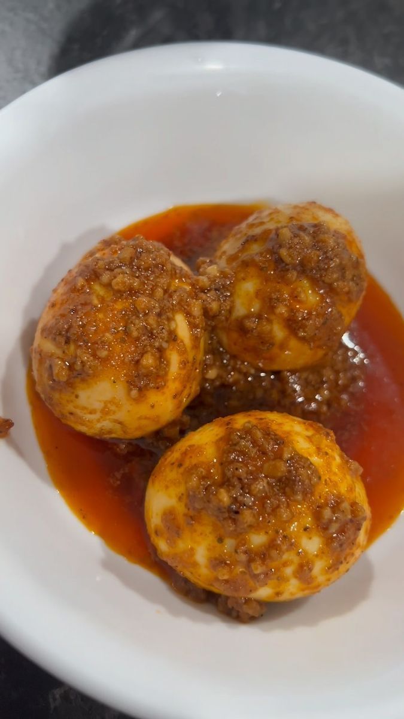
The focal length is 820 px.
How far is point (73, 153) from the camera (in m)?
0.245
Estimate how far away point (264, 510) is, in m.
0.189
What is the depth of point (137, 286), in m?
0.204
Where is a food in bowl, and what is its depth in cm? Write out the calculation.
Position in the image: (258, 508)
Endpoints: (146, 500), (368, 514)
Apparent span = √((368 - 146)² + (514 - 500)²) = 222 px
Actual span ≈ 5.2 cm
Distance = focal length · actual span / apparent span = 820 · 5.2 / 222 = 19.2 cm
